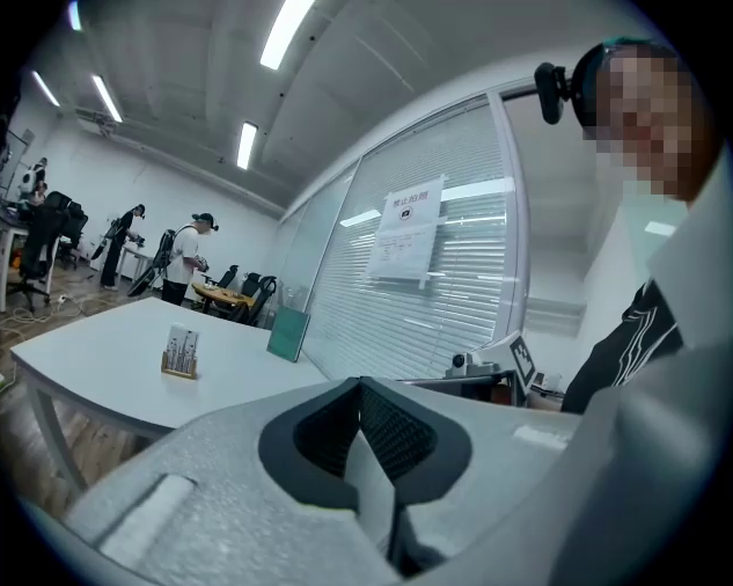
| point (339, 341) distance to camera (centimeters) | 86.0 |
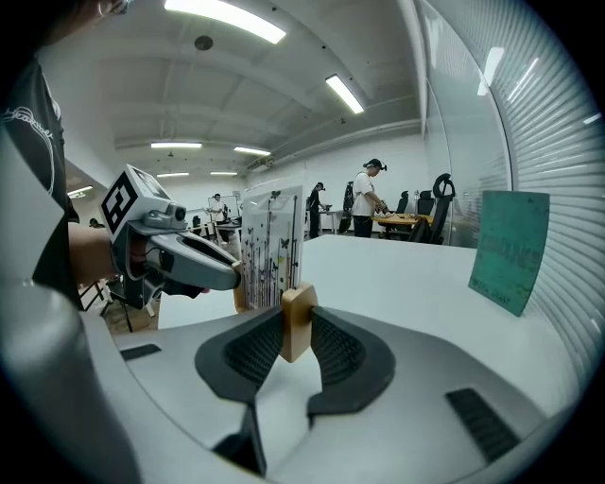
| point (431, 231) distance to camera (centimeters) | 83.4 |
